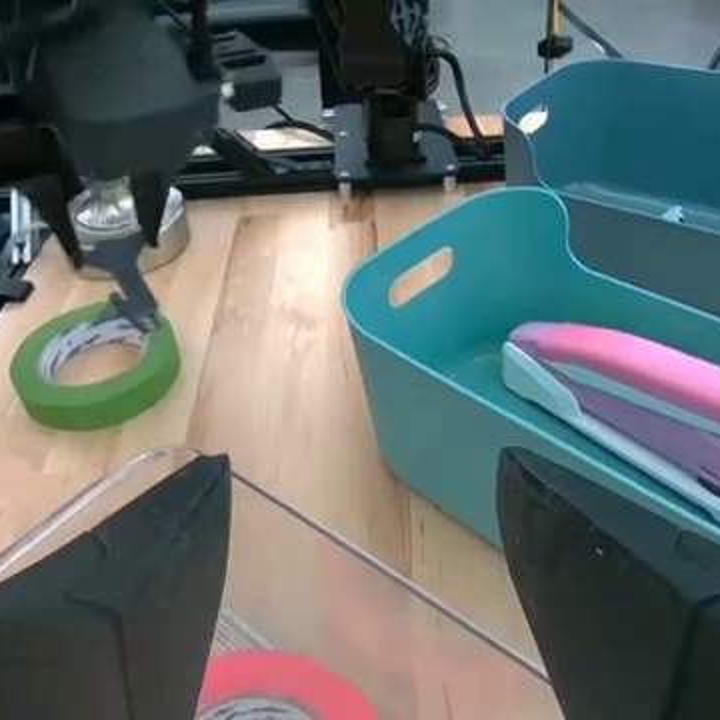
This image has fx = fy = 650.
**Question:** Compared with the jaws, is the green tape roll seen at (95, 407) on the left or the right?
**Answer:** Left.

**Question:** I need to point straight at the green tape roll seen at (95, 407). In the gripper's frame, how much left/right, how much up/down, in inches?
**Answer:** Left 6.1 in, down 4.9 in.

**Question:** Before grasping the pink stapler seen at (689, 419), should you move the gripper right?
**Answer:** Yes.

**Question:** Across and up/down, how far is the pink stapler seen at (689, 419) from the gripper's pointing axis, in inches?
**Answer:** Right 7.3 in, down 3.5 in.

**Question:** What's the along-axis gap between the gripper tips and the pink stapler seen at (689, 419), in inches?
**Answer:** 8.1 in.

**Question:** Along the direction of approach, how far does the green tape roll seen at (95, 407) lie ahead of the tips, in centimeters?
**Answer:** 30.4 cm.

